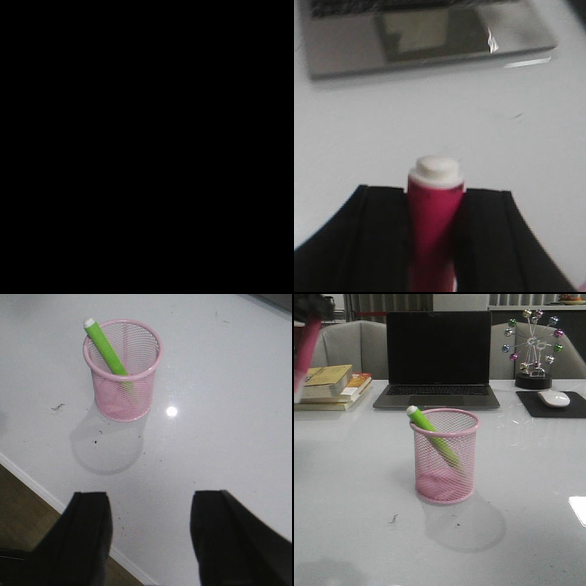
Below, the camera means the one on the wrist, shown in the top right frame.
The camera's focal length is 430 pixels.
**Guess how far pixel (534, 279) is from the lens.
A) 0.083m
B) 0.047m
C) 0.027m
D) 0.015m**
A

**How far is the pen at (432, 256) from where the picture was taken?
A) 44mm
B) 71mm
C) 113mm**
C

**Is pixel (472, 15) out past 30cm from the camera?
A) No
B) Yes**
B

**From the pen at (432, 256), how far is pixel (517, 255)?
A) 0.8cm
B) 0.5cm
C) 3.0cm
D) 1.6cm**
C

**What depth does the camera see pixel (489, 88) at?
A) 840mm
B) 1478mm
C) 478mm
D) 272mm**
C

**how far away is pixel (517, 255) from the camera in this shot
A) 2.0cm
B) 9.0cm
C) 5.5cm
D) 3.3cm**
B

